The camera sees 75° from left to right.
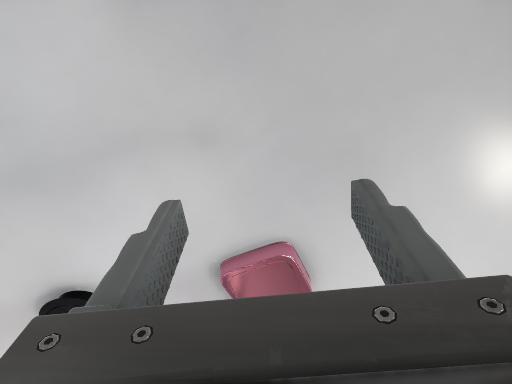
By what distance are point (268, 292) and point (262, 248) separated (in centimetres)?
4.9

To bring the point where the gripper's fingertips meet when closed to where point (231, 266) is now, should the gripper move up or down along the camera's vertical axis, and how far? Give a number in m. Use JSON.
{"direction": "down", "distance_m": 0.062}

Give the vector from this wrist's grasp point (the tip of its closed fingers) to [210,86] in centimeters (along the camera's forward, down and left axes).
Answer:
(6.1, -7.9, 3.6)

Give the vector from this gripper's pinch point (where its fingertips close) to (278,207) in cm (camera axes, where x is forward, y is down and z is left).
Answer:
(12.4, 0.6, -1.4)

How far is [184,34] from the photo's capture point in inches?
8.08

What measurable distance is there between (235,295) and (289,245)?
75 millimetres

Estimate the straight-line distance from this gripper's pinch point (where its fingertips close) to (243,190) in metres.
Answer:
0.113

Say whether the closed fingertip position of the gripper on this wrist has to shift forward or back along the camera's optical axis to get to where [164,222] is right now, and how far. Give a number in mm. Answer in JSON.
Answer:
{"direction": "back", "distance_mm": 22}

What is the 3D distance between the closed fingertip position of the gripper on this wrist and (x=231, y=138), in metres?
0.099

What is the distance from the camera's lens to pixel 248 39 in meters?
0.208

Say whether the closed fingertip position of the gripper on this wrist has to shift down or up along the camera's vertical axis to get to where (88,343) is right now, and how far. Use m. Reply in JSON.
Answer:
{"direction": "down", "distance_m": 0.024}

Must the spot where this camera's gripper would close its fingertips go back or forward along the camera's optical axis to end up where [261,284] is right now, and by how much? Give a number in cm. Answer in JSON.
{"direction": "forward", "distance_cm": 15.5}

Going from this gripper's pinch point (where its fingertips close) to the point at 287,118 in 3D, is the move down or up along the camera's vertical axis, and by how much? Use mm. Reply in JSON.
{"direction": "up", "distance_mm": 61}

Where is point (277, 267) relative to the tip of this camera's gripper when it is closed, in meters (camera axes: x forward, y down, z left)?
(0.143, 0.062, -0.015)

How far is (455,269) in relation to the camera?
0.094 m

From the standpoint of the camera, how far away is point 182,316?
0.073 m

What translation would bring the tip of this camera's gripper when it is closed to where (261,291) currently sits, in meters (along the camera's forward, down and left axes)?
(0.162, 0.090, 0.000)

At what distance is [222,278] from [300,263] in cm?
7.6

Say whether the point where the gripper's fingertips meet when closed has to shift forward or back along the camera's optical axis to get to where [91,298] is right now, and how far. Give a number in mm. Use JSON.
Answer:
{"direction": "back", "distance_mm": 61}

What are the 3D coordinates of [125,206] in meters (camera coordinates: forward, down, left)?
(0.280, 0.012, 0.110)
